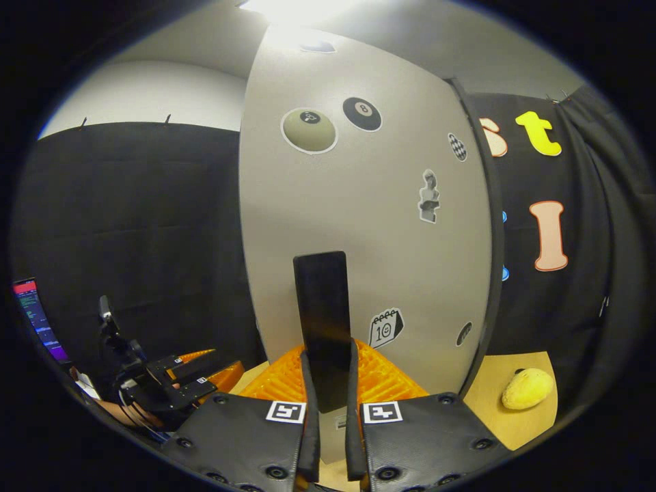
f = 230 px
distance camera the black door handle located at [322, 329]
12.5 cm

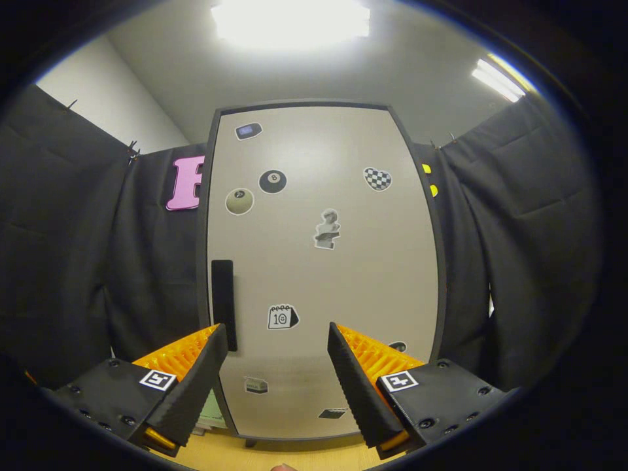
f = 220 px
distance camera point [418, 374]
6.6 cm

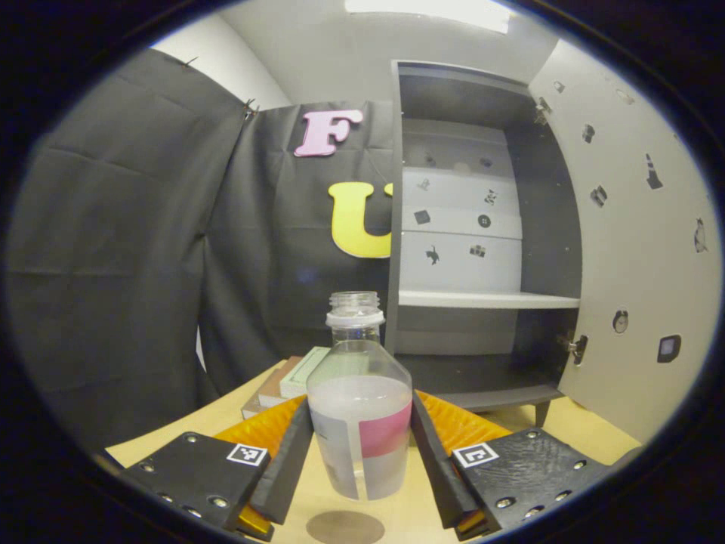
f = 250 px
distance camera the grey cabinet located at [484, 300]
35.6 cm

